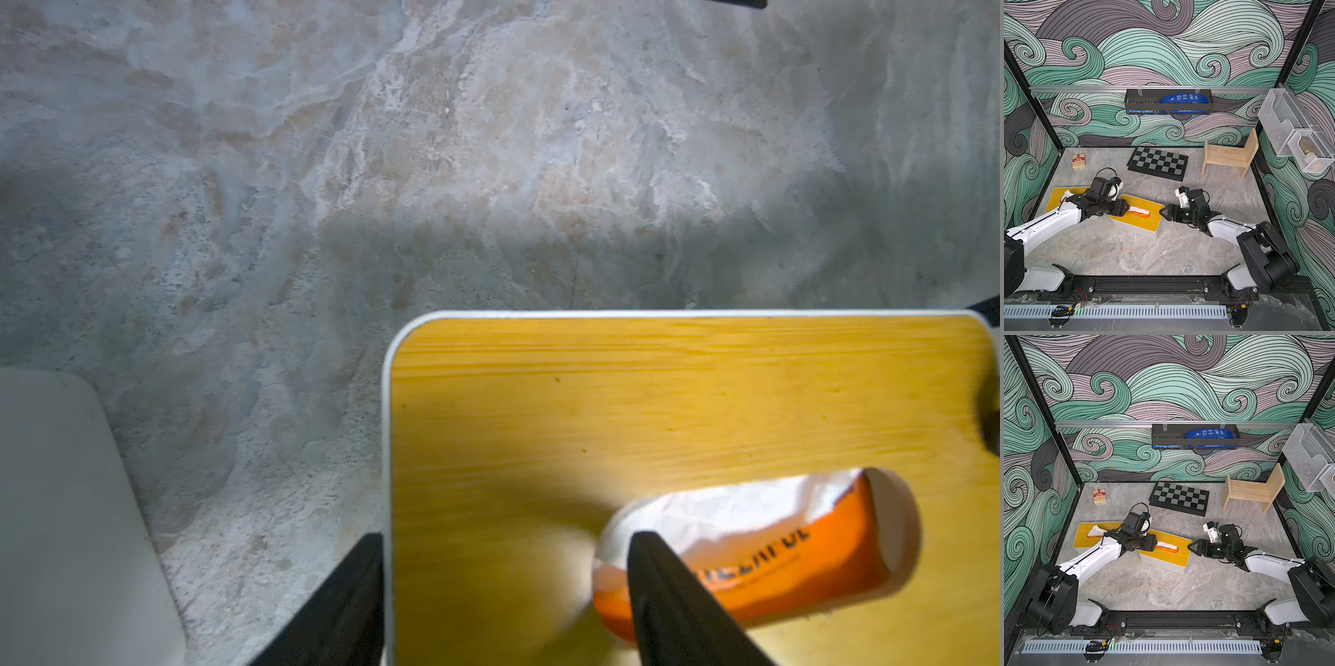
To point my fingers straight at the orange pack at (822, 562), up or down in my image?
down
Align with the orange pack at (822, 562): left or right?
right
